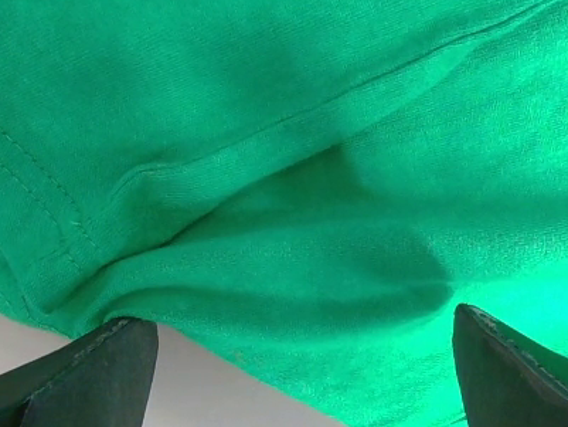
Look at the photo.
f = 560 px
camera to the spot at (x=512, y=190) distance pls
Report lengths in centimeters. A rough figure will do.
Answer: 14 cm.
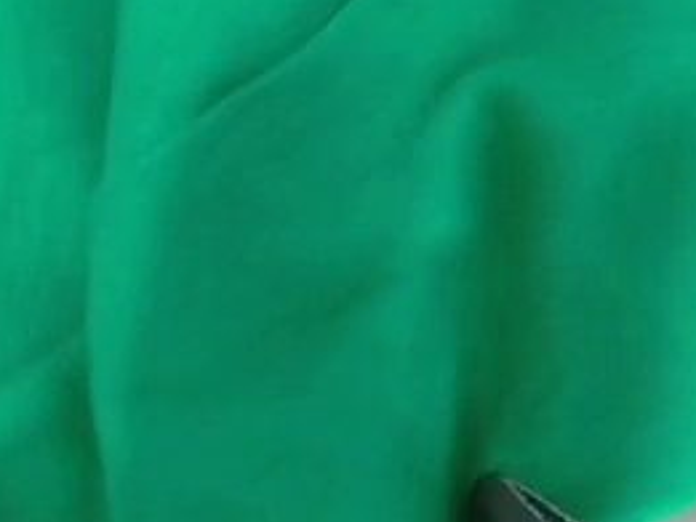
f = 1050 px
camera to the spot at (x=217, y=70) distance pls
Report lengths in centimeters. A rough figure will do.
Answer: 14 cm.
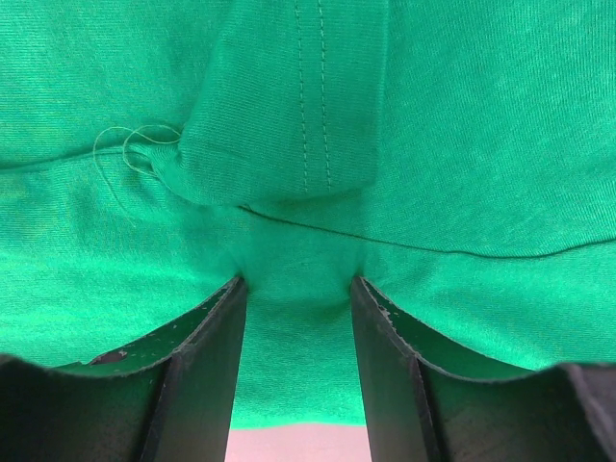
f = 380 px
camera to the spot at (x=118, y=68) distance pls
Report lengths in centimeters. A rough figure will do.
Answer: 11 cm.
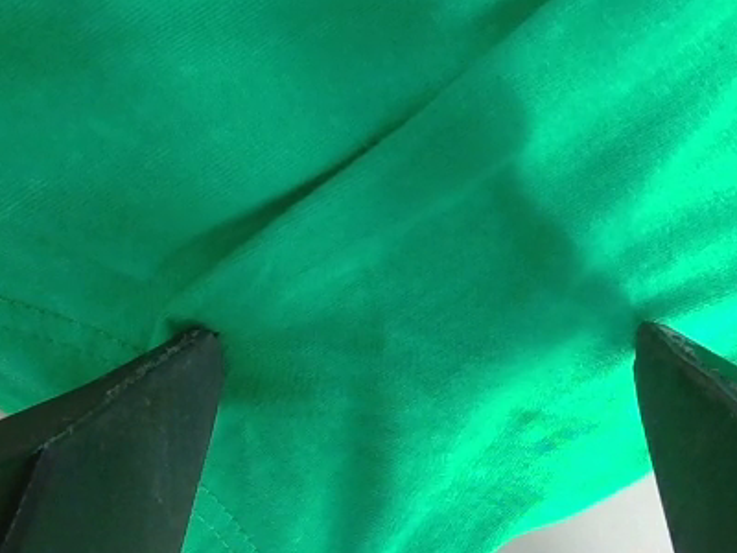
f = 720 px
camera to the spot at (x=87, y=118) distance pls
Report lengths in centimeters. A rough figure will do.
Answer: 12 cm.
